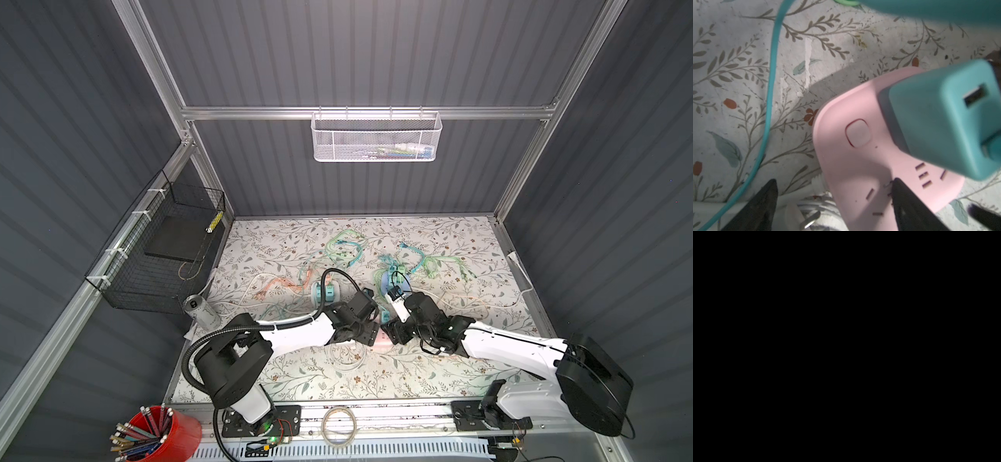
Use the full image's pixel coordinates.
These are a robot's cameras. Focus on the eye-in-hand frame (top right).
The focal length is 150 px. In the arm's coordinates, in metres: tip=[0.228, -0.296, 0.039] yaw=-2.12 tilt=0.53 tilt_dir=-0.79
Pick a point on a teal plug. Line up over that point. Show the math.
Teal plug: pixel (943, 117)
Where the gripper would land: (832, 188)
Gap right in the image ≈ 0.035 m
Gap up in the image ≈ 0.044 m
Image right, in the arm's axes = (cos(yaw), sin(yaw)) = (cos(-2.12), sin(-2.12)) = (-0.522, -0.853)
Image up, in the arm's axes = (-sin(yaw), cos(yaw)) = (0.853, -0.522)
Move = gap right · image right + gap up · image up = 0.035 · (-0.522, -0.853) + 0.044 · (0.853, -0.522) = (0.019, -0.053) m
New position = tip + move = (0.228, -0.296) + (0.019, -0.053) = (0.247, -0.349) m
Distance to move = √(0.019² + (-0.053)²) = 0.056 m
Lined up before moving (within 0.02 m)? 0.056 ≥ 0.02, so no
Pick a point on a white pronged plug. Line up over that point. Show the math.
White pronged plug: pixel (805, 219)
Where the gripper would land: (832, 188)
Gap right in the image ≈ -0.017 m
Gap up in the image ≈ -0.033 m
Image right, in the arm's axes = (cos(yaw), sin(yaw)) = (cos(-2.12), sin(-2.12)) = (-0.522, -0.853)
Image up, in the arm's axes = (-sin(yaw), cos(yaw)) = (0.853, -0.522)
Move = gap right · image right + gap up · image up = -0.017 · (-0.522, -0.853) + (-0.033) · (0.853, -0.522) = (-0.019, 0.032) m
New position = tip + move = (0.228, -0.296) + (-0.019, 0.032) = (0.209, -0.264) m
Distance to move = √((-0.019)² + 0.032²) = 0.037 m
Lined up before moving (within 0.02 m)? 0.037 ≥ 0.02, so no
